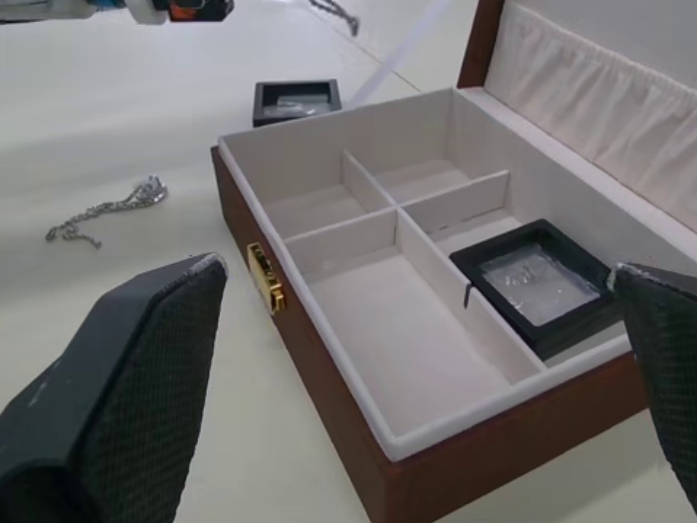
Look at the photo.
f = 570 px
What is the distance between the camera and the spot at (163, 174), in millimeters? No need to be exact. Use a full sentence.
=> From where the picture was taken, the spot at (163, 174) is about 403 millimeters away.
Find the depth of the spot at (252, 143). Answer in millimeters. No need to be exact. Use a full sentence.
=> Relative to the camera, the spot at (252, 143) sits at a depth of 329 millimeters.
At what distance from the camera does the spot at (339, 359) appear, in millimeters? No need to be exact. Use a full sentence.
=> The depth of the spot at (339, 359) is 205 millimeters.
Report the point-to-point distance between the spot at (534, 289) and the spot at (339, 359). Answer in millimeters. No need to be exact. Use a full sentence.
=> Between the spot at (534, 289) and the spot at (339, 359), the distance is 129 millimeters.
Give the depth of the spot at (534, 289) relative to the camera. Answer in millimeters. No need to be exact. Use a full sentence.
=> The spot at (534, 289) sits 286 millimeters from the camera.
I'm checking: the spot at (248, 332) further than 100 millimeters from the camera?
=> Yes.
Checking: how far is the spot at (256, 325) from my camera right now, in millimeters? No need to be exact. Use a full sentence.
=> Along the camera's viewing axis, the spot at (256, 325) is 293 millimeters out.
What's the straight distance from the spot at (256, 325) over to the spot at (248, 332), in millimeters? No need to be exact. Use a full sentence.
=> A string stretched from the spot at (256, 325) to the spot at (248, 332) would measure 6 millimeters.
